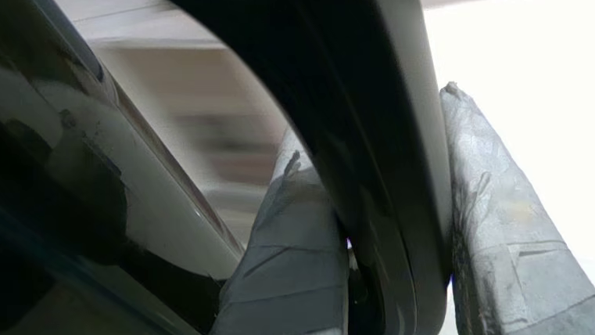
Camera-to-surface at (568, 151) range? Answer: approximately 12.3 in
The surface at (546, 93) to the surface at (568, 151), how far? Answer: approximately 2.0 in
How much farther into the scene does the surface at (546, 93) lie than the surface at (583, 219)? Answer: approximately 1.9 in
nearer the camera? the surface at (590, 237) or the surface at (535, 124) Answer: the surface at (590, 237)
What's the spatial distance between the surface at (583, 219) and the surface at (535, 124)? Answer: approximately 2.9 in
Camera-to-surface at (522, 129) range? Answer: approximately 13.2 in
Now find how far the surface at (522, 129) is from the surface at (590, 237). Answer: approximately 3.4 in
